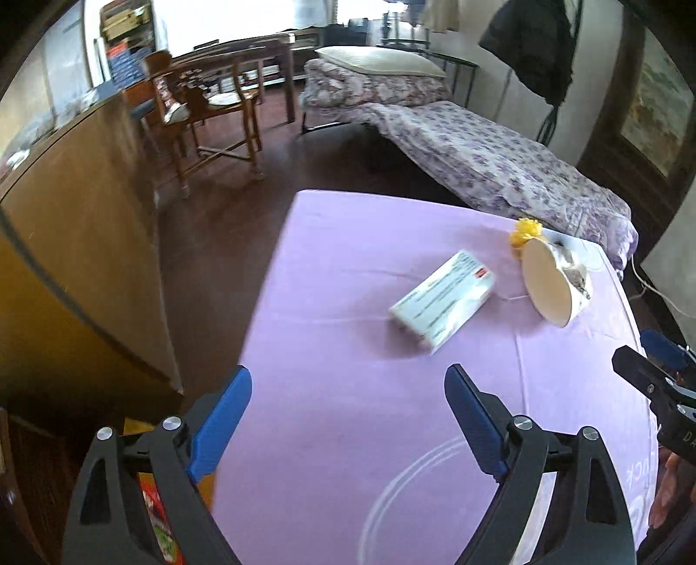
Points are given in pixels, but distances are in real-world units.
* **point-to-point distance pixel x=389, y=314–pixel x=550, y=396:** 0.16 m
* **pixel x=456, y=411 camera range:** 0.09 m
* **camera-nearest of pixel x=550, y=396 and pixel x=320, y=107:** pixel x=550, y=396
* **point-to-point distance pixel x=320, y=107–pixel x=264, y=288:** 1.33 m
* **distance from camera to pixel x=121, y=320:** 0.41 m
